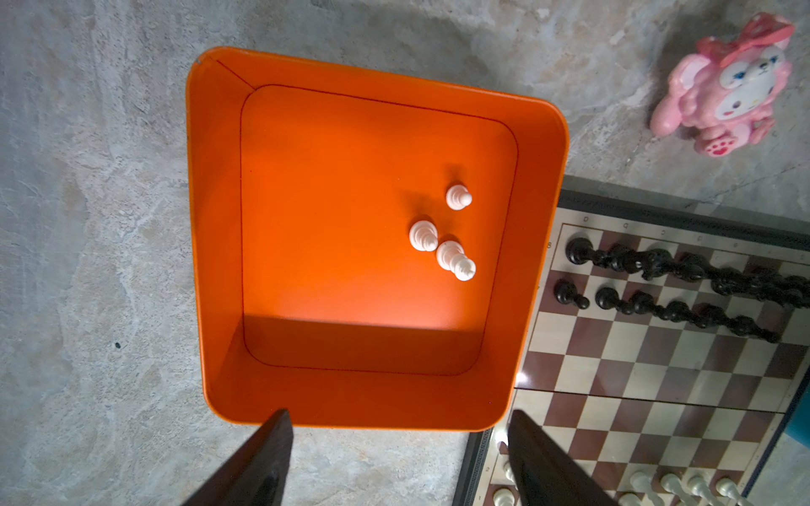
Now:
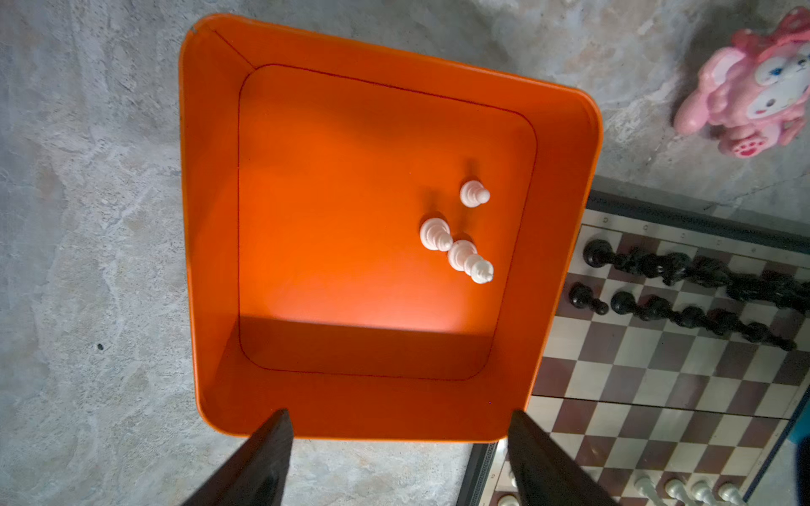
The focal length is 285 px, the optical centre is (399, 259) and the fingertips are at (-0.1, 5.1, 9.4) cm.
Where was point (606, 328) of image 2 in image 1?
[592, 323]
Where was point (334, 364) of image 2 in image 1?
[333, 360]
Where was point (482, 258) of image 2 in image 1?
[466, 257]
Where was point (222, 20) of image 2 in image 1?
[224, 52]
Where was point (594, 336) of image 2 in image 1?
[581, 331]
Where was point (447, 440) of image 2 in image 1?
[441, 432]
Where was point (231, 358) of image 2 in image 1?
[236, 354]
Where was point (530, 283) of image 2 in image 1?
[513, 280]
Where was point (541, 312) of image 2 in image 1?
[522, 307]
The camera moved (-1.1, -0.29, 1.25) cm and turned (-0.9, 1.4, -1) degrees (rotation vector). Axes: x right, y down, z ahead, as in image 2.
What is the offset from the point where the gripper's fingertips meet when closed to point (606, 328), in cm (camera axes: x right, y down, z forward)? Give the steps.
In image 1: (592, 323)
Lens distortion: small
Corrected for the turn = (592, 323) rotated by (0.9, -1.4, 1) degrees = (580, 321)
Disparity in x = 580 - 606 = -26 px
Pixels from centre = 580 - 399 = 181 px
Depth = (focal length * move right - pixels from centre * move ahead) / disparity = (285 * (-1.1) - 181 * 1.25) / (-26) = (-313.5 - 226.25) / (-26) = -539.75 / (-26) = 20.8 cm
Right of the camera ≈ 15.1 cm
Down from the camera ≈ 4.7 cm
Offset = (right, down, depth) - fingertips = (15.1, 4.7, 20.8) - (-0.1, 5.1, 9.4) = (15.2, -0.4, 11.4) cm
Between the fingers? no
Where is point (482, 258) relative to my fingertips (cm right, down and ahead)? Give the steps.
In image 1: (466, 257)
Lens distortion: small
Corrected for the turn = (466, 257) rotated by (0.9, -1.4, 1) degrees = (459, 254)
Disparity in x = 459 - 482 = -23 px
Pixels from centre = 459 - 399 = 60 px
Depth = (focal length * move right - pixels from centre * move ahead) / disparity = (285 * (-1.1) - 60 * 1.25) / (-23) = (-313.5 - 75) / (-23) = -388.5 / (-23) = 16.9 cm
Right of the camera = (x - centre x) * depth / focal length = (482 - 399) * 16.9 / 285 = 4.9 cm
Down from the camera = (y - centre y) * depth / focal length = (258 - 259) * 16.9 / 285 = -0.1 cm
Offset = (right, down, depth) - fingertips = (4.9, -0.1, 16.9) - (-0.1, 5.1, 9.4) = (5.0, -5.2, 7.5) cm
Between the fingers? no
